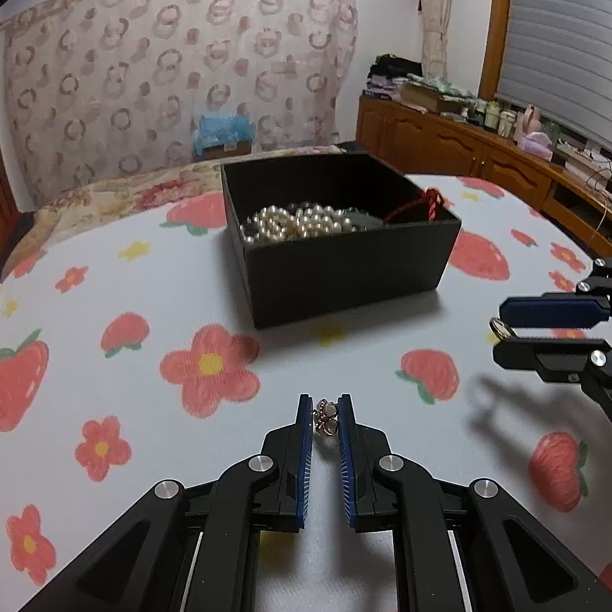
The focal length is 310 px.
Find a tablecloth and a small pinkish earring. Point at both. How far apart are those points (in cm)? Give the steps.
Tablecloth: pixel (127, 398), depth ≈ 13.4 cm
Small pinkish earring: pixel (326, 421), depth ≈ 13.1 cm
Difference in the image plane ≈ 10.5 cm
Depth difference = 13.4 - 13.1 = 0.3 cm
Total distance = √(difference in the image plane² + depth difference²) = √(10.5² + 0.3²) = 10.5 cm
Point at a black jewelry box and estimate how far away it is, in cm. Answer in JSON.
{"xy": [346, 268], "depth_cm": 15.9}
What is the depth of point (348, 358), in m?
0.16
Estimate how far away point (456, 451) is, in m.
0.13
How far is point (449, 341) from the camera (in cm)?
17.6
